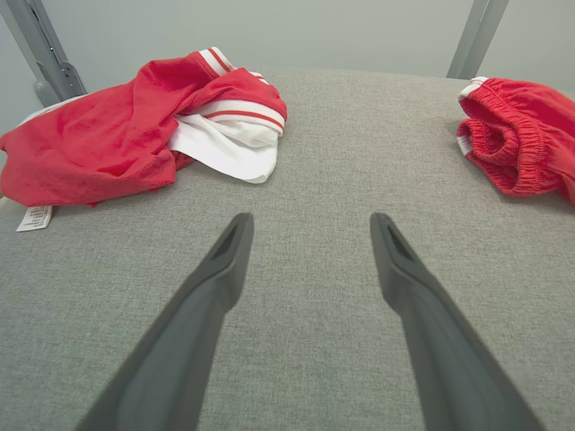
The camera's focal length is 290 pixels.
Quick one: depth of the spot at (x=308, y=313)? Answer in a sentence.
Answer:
That's 18.3 centimeters.
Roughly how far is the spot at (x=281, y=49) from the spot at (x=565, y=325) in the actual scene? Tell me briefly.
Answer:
Close to 71.8 centimeters.
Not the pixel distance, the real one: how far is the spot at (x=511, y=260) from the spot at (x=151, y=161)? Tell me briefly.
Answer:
Approximately 27.4 centimeters.
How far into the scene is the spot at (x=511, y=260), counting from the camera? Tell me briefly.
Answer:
Depth: 20.0 centimeters.
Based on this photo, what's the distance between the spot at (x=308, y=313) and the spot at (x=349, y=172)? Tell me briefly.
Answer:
Straight line: 12.9 centimeters.
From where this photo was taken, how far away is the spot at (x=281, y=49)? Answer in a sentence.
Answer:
That's 68.3 centimeters.
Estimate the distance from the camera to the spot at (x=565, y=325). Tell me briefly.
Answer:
17.4 centimeters or so.
